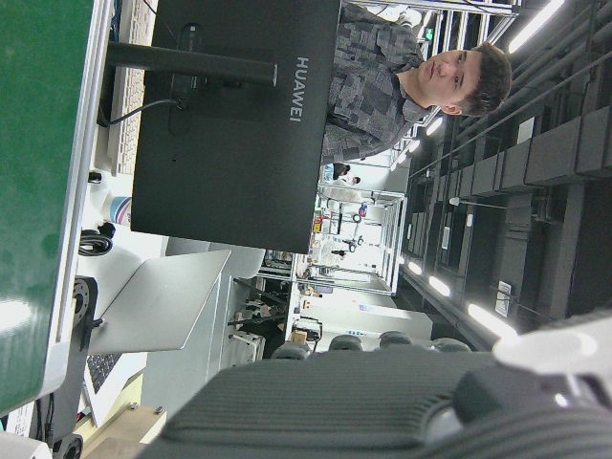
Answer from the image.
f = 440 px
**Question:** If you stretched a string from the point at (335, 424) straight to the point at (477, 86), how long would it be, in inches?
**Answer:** 46.8 inches

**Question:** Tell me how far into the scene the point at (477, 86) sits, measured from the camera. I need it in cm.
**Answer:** 111.8 centimetres

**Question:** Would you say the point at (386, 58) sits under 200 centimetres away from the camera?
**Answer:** Yes

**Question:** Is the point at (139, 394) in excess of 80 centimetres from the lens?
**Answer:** Yes

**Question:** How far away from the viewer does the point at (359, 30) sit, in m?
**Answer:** 1.244 metres

